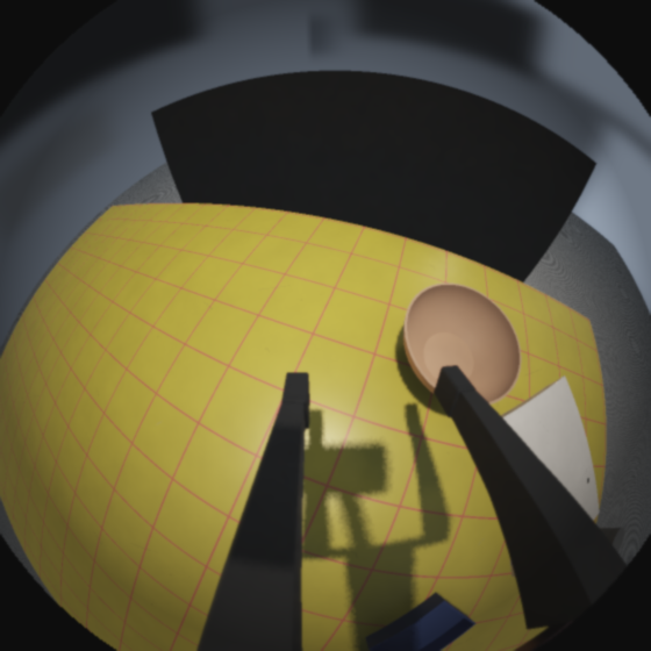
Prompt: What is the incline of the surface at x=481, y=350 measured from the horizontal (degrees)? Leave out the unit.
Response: 40

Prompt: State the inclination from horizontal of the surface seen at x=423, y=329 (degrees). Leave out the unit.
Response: 41

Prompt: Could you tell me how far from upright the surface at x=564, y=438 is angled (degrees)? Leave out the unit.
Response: 90

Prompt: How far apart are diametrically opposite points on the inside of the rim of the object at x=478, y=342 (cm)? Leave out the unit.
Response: 10.8

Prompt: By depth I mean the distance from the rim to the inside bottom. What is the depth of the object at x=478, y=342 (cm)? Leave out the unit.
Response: 3.9

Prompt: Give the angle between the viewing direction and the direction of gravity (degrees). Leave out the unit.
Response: 32

